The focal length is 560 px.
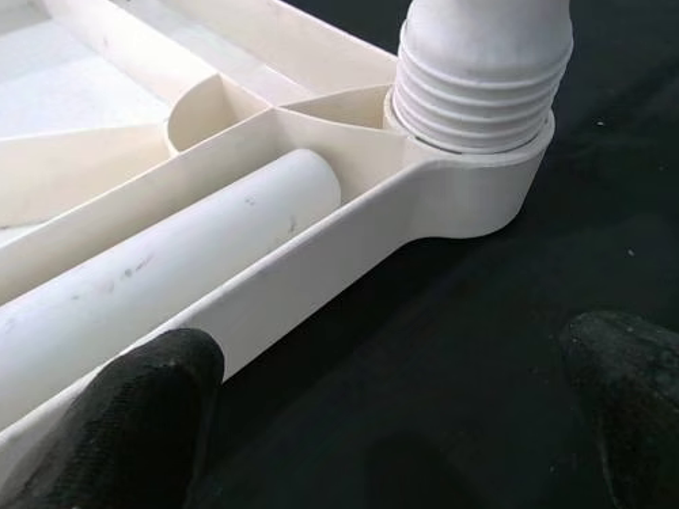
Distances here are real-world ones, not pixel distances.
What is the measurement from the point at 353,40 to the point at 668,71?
0.537 ft

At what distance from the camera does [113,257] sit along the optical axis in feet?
0.454

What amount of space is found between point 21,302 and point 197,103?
0.299 feet

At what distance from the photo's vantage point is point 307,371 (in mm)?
158

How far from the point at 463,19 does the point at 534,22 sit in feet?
0.060

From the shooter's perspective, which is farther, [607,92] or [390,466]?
[607,92]

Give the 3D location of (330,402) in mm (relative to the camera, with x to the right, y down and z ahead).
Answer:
(-2, 41, 151)

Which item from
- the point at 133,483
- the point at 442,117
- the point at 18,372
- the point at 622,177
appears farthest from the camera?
the point at 622,177

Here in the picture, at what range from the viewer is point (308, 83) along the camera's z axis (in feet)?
0.824

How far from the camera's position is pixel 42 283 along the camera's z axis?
148 millimetres

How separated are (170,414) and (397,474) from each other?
8.1 centimetres

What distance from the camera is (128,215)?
157mm

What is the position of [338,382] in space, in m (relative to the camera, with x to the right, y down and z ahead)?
(0.000, 0.036, 0.156)

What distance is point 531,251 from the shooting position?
0.188 metres

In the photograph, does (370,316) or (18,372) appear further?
(370,316)

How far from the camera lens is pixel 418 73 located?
15.4 cm

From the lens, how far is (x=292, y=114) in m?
0.172

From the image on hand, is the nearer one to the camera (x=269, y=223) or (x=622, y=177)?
(x=269, y=223)

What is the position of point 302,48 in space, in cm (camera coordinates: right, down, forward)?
(-1.6, -9.0, 24.5)

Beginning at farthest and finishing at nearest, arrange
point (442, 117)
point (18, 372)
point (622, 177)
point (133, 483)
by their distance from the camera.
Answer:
point (622, 177) → point (442, 117) → point (18, 372) → point (133, 483)

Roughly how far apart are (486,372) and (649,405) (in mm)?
88

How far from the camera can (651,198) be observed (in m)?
0.205

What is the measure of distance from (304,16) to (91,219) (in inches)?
5.17
